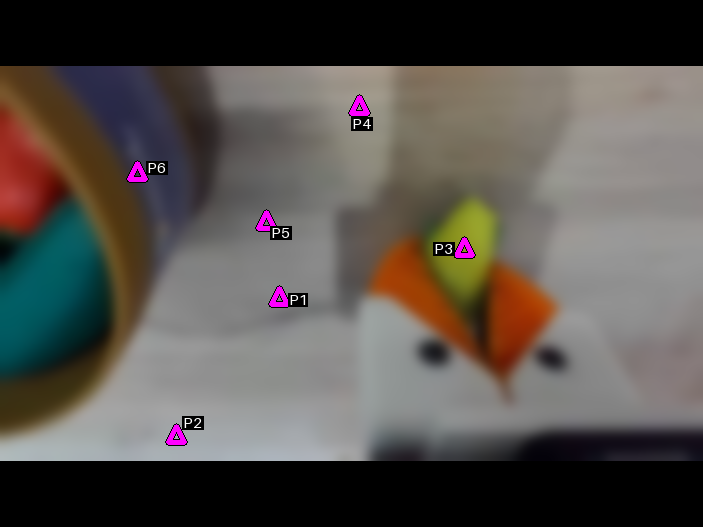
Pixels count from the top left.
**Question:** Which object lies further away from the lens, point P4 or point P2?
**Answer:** point P2

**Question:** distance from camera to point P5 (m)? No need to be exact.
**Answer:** 0.20

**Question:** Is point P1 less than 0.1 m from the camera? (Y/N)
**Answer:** N

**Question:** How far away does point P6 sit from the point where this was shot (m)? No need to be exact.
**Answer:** 0.11

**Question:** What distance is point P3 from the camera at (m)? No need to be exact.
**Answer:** 0.18

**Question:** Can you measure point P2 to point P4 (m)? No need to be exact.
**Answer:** 0.23

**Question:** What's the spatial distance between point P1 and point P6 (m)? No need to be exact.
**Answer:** 0.12

